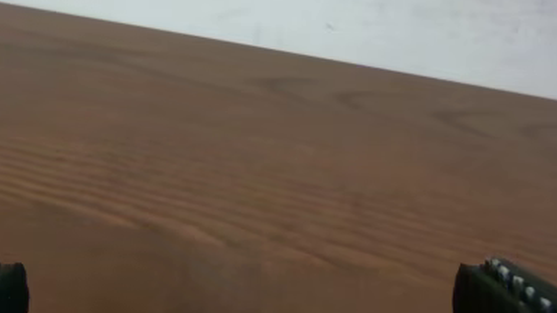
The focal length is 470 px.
[request] If you measured from the camera, would the spot at pixel 67,87 or the spot at pixel 85,212 be closer? Tell me briefly.
[reply] The spot at pixel 85,212.
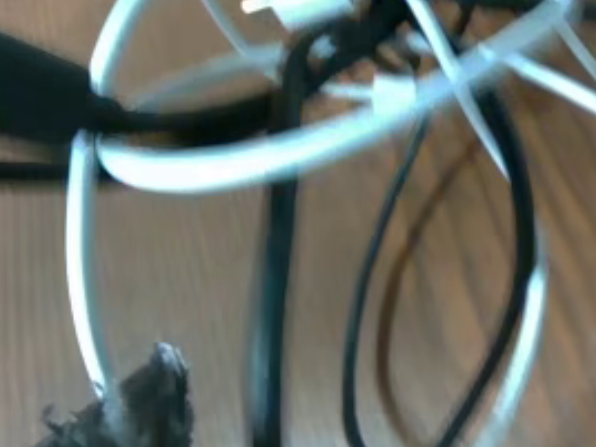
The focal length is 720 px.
[request] If you measured from the camera, would the spot at pixel 574,363 or the spot at pixel 156,16 be closer? Tell me briefly.
[reply] The spot at pixel 574,363.
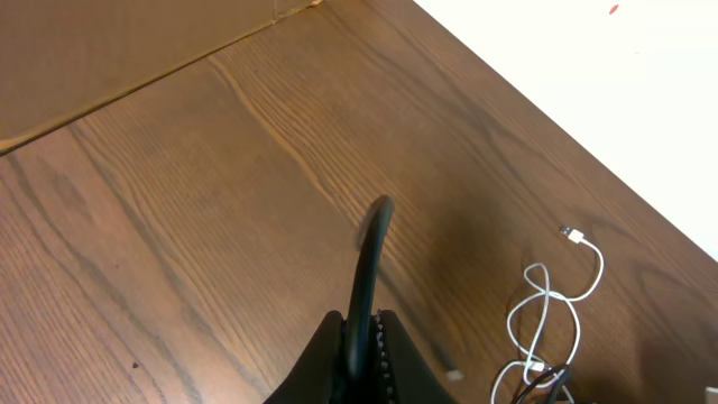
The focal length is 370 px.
[request] If you measured from the camera, would the spot at pixel 439,373 or the spot at pixel 404,152 be closer? Tell me briefly.
[reply] The spot at pixel 439,373.
